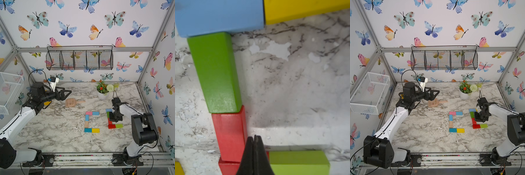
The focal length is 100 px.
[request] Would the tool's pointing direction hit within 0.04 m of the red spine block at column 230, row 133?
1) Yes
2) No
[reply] 1
